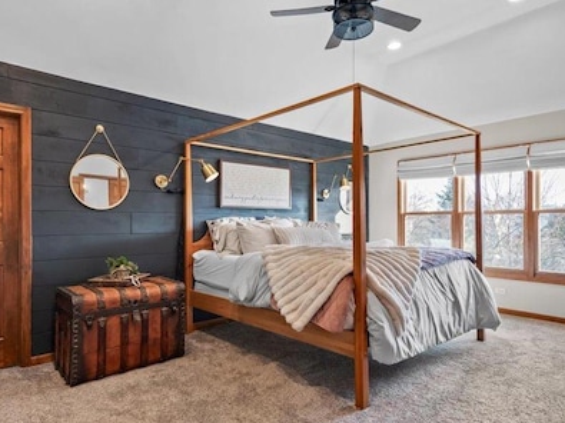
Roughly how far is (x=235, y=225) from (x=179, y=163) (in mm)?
878

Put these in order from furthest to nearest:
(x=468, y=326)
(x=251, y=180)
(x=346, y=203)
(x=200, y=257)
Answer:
(x=346, y=203), (x=251, y=180), (x=200, y=257), (x=468, y=326)

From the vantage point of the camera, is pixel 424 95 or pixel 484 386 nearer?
pixel 484 386

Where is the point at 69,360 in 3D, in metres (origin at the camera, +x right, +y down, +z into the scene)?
(-1.52, 1.07, 2.72)

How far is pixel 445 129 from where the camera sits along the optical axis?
552 centimetres

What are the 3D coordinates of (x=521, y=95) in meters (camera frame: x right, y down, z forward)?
(2.74, -1.33, 4.60)

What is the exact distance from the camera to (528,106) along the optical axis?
15.3ft

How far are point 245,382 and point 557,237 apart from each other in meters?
4.06

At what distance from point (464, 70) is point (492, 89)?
0.41 metres

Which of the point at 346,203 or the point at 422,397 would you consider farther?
the point at 346,203

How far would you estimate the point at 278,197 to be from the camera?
5.10 meters

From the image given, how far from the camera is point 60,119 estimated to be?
3.33 m

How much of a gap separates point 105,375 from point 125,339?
11.1 inches

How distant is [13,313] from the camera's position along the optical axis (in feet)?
10.1

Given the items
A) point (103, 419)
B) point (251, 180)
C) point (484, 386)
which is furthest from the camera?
point (251, 180)

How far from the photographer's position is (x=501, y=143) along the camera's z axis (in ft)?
16.3

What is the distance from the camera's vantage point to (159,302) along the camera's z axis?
3.16 metres

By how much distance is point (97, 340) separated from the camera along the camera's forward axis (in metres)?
2.81

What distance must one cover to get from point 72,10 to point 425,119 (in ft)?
14.5

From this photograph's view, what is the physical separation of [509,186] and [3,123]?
548cm

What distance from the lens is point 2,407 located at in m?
2.36

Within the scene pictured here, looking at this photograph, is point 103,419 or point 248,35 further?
point 248,35

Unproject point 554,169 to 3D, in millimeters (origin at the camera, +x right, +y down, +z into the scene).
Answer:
(3184, -487, 4666)
